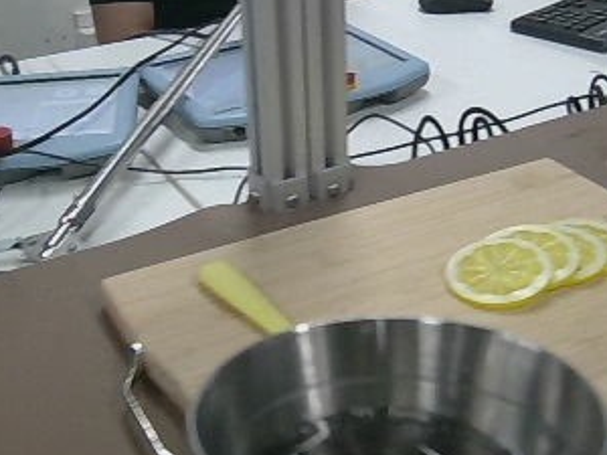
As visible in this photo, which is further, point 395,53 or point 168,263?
point 395,53

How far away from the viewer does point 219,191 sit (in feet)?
2.911

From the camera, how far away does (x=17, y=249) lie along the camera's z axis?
78.9 centimetres

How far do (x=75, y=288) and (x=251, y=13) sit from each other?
194 millimetres

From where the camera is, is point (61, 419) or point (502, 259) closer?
point (61, 419)

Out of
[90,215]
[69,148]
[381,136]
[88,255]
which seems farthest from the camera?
[381,136]

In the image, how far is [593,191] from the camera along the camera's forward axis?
615 millimetres

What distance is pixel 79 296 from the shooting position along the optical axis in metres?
0.549

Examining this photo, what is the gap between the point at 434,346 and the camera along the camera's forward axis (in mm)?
251

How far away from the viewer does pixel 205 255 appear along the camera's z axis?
1.813 ft

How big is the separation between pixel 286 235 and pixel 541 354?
0.341 m

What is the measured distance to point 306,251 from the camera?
0.554 m

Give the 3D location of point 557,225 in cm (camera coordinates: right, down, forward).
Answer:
(15.4, -0.1, 57.0)

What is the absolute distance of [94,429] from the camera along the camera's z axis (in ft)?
1.482

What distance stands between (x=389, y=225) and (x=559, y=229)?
4.00 inches

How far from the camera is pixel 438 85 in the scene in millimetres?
1111

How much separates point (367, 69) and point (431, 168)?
429 mm

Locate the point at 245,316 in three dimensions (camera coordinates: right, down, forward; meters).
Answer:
(-0.030, 0.046, 0.491)

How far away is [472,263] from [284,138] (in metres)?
0.151

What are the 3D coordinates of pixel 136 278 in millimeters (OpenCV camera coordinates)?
(-94, 28, 532)

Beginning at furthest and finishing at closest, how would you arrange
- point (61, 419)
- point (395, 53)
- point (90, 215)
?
point (395, 53) → point (90, 215) → point (61, 419)

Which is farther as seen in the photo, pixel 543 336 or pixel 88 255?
pixel 88 255

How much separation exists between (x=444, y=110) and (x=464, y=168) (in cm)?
38.0
